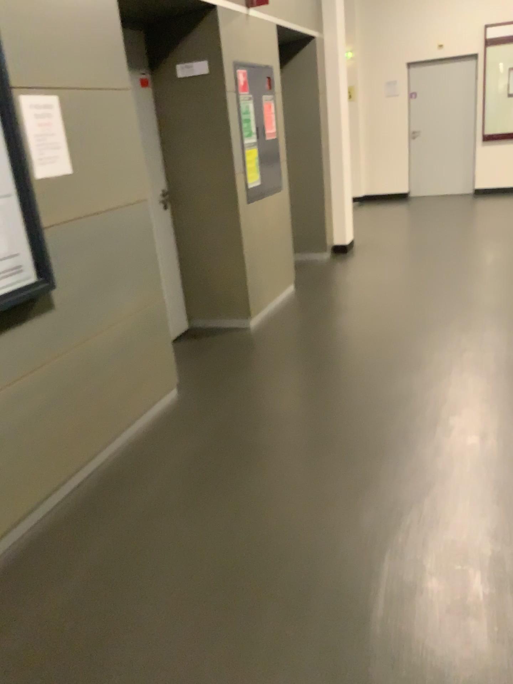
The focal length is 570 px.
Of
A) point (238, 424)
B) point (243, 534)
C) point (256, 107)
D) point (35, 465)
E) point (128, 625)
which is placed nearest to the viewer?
point (128, 625)

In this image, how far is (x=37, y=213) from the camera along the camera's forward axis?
7.21 ft

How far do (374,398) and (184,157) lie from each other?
2.09 metres

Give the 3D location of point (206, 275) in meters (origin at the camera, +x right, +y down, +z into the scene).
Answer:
(-0.36, -0.43, 4.13)

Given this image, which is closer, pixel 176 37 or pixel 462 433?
pixel 462 433

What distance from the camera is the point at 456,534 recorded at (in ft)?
6.48

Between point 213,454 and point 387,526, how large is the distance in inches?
35.1

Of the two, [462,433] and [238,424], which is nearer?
[462,433]

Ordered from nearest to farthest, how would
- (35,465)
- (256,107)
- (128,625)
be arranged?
(128,625)
(35,465)
(256,107)

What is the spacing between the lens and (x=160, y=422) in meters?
2.97

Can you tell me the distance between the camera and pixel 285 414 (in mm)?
2928

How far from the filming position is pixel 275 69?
4.41 metres

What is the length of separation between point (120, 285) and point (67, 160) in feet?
2.09

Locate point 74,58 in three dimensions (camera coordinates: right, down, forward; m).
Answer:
(-0.74, -1.13, 2.35)

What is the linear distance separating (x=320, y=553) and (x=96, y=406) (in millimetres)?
1208

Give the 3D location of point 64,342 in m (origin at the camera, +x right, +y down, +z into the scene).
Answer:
(-0.79, 0.03, 2.37)

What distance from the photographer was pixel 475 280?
4691 millimetres

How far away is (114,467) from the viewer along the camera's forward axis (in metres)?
2.60

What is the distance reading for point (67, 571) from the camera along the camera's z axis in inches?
78.7

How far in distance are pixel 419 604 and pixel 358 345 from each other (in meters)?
2.10

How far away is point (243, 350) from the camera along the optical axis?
382 cm

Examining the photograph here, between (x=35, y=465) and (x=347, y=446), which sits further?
(x=347, y=446)

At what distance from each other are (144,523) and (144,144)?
209 centimetres
